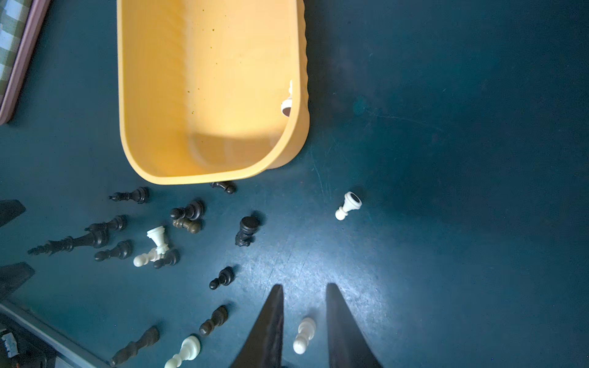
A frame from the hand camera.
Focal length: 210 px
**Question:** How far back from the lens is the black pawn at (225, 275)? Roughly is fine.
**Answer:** Approximately 22cm

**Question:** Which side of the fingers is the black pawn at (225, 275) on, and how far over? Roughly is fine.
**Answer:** Left by 8cm

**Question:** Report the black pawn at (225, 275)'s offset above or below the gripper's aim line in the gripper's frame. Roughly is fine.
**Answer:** Down by 9cm

